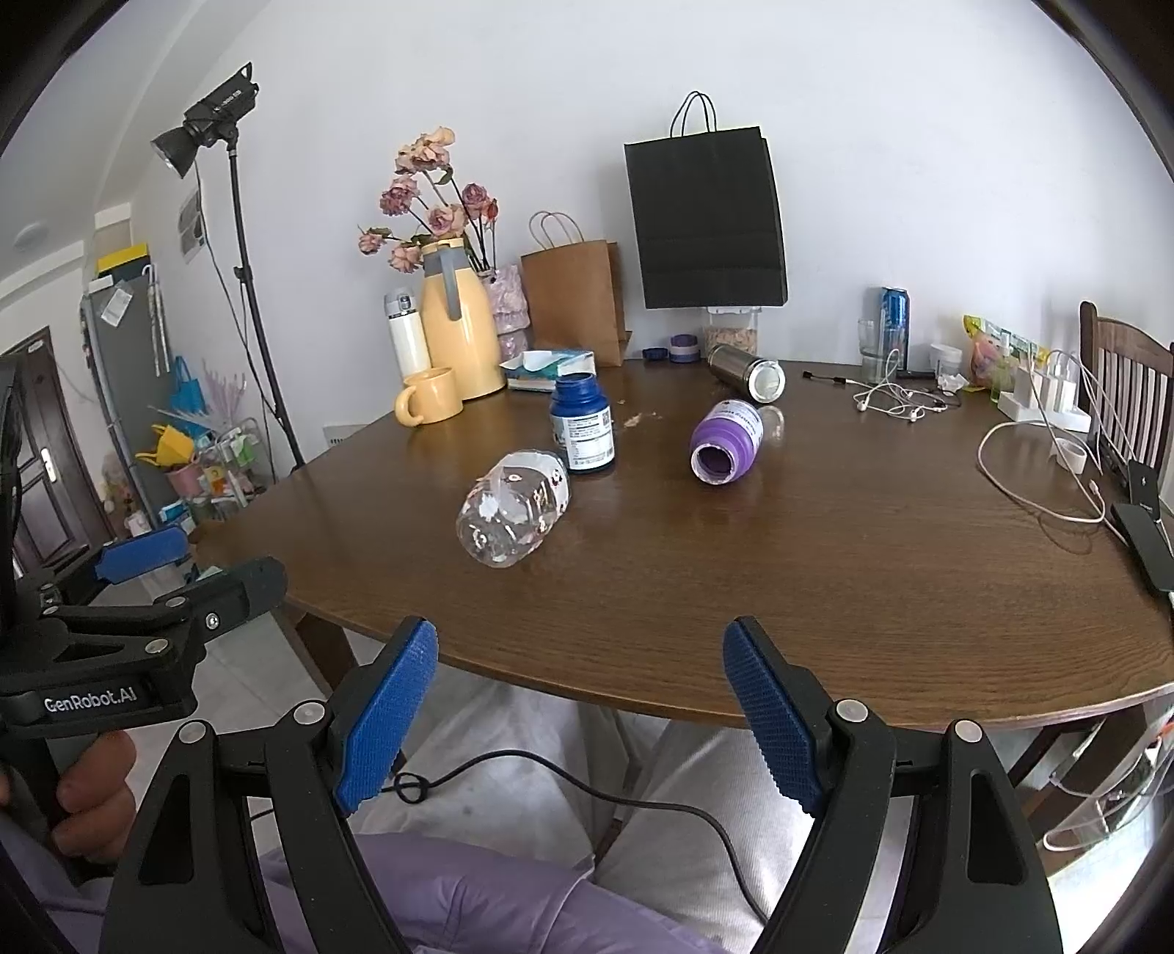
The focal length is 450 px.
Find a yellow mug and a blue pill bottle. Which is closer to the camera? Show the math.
Yellow mug: pixel (430, 398), depth ≈ 70.3 cm
Blue pill bottle: pixel (580, 412), depth ≈ 44.2 cm
Comparison: 44.2 < 70.3
Closer to the camera: blue pill bottle
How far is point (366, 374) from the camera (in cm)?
124.4
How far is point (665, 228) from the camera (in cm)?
66.7
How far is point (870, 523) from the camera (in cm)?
32.6
